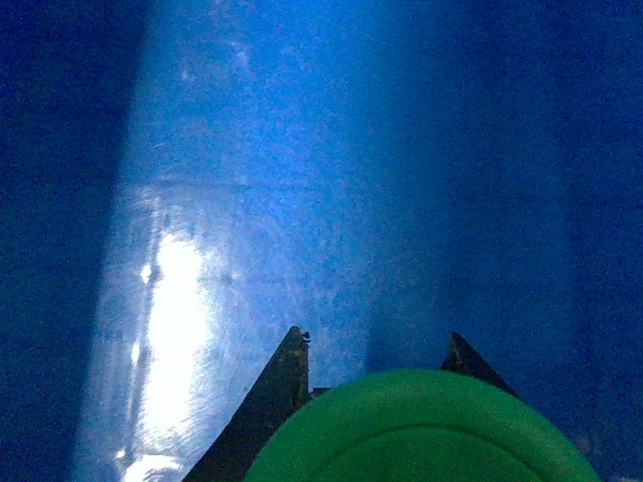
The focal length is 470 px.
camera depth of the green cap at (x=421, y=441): 59 mm
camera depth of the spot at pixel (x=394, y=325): 162 mm
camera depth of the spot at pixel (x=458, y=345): 97 mm
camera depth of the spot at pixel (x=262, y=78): 182 mm
